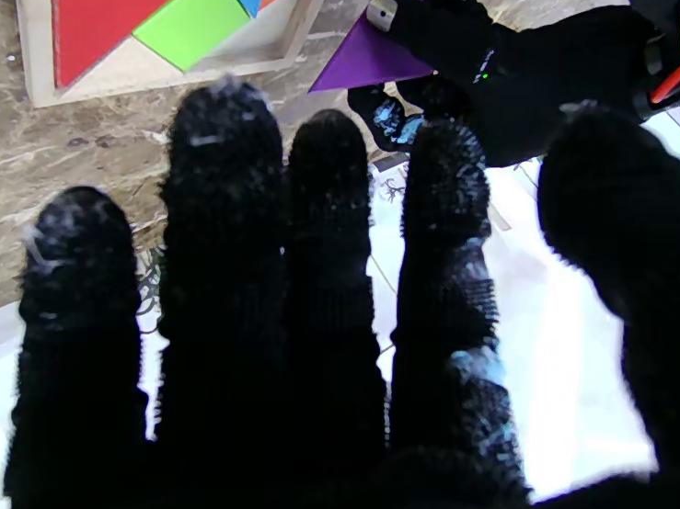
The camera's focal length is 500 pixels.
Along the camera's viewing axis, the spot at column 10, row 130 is 10.0 in out.
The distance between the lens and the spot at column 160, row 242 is 19.0 in.
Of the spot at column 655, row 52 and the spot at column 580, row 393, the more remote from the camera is the spot at column 580, row 393.
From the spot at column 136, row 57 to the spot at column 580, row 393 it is 23.8 in.
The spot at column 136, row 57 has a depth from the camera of 9.5 in.
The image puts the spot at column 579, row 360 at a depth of 25.4 in.
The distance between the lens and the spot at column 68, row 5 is 7.6 in.
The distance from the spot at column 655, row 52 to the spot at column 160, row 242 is 16.4 in.
